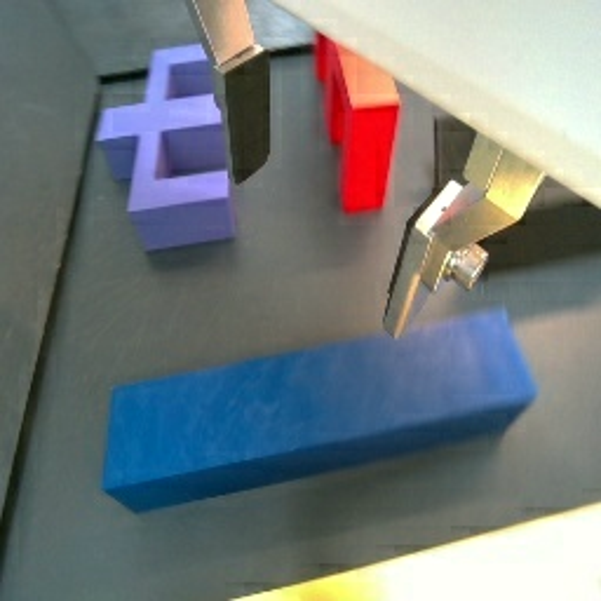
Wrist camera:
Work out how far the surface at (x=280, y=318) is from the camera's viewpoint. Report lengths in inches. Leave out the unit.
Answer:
9.2
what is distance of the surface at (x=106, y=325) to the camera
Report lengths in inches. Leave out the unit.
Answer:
9.4
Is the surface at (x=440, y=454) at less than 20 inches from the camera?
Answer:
yes
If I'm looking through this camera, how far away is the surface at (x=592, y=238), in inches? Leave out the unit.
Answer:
9.1
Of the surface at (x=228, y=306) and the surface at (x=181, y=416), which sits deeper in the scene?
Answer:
surface at (x=228, y=306)
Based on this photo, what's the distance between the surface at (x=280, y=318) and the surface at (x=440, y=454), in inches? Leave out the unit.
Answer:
4.3
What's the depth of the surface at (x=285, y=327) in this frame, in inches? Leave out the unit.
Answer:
9.1
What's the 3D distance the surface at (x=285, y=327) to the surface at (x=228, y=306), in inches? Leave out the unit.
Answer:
1.5
